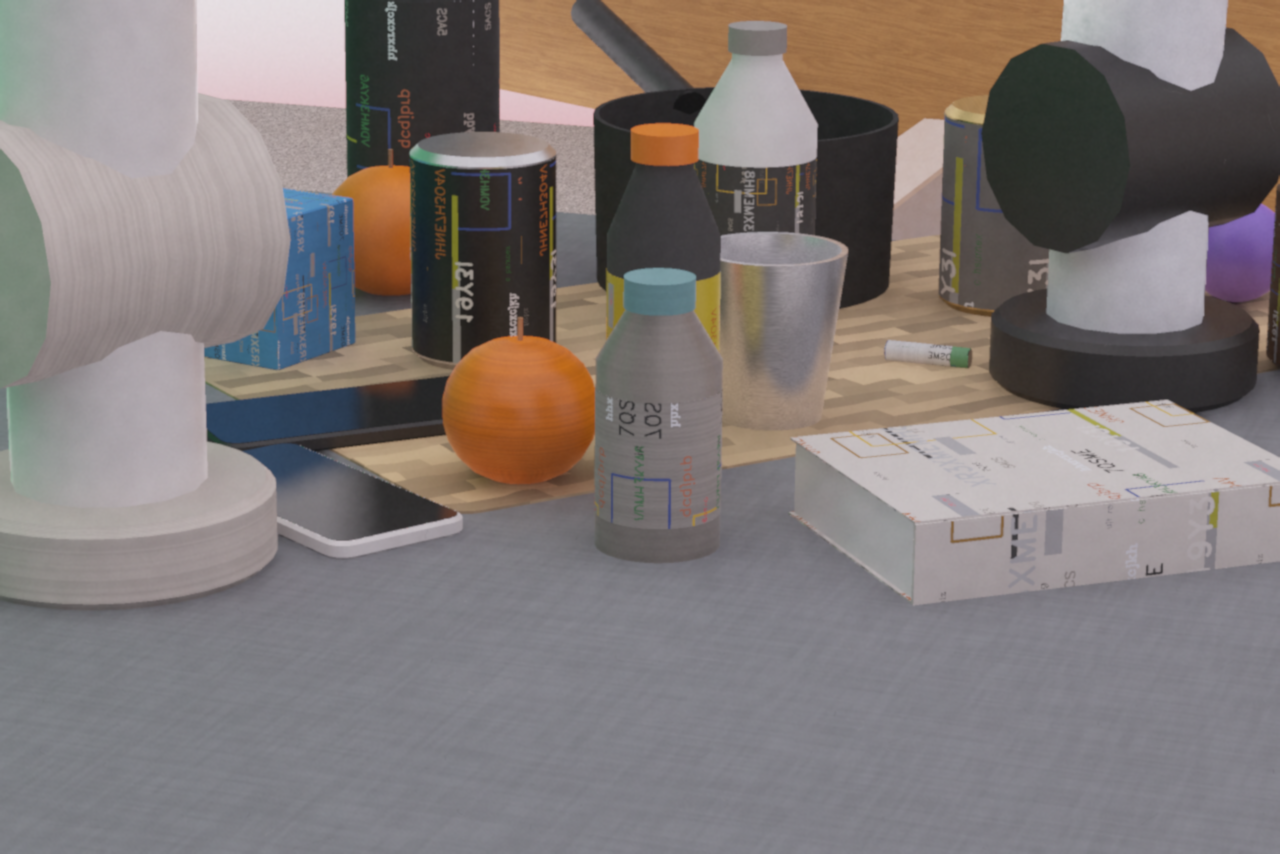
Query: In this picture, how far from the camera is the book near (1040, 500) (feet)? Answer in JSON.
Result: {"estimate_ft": 4.4}
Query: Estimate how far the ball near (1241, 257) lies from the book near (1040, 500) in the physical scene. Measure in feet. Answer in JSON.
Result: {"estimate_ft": 1.6}
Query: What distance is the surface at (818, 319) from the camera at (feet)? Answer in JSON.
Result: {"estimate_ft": 5.0}
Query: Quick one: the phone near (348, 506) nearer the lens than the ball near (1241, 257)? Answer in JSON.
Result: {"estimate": true}
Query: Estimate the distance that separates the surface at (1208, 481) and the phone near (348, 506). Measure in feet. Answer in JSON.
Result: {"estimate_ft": 1.2}
